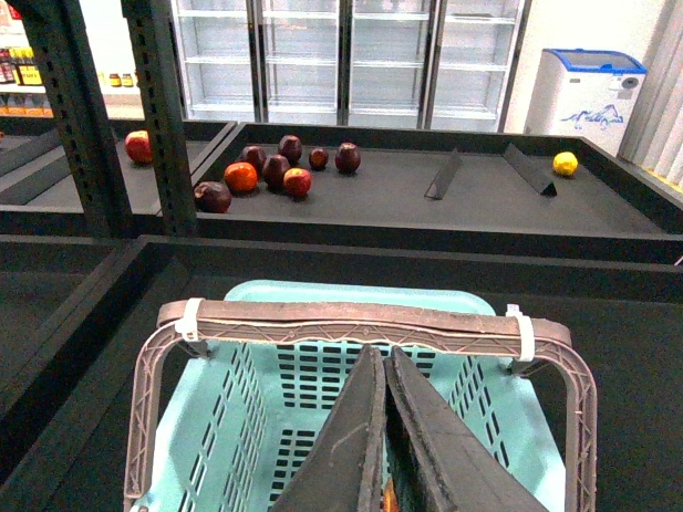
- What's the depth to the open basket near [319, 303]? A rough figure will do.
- approx. 28 cm
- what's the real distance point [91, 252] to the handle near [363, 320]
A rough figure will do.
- approx. 75 cm
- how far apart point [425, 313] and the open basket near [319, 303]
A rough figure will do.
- approx. 7 cm
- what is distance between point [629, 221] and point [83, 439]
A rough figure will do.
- approx. 125 cm
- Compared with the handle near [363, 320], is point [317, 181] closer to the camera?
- no
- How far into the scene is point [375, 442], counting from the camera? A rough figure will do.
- approx. 7 cm
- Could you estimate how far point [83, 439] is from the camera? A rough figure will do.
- approx. 53 cm
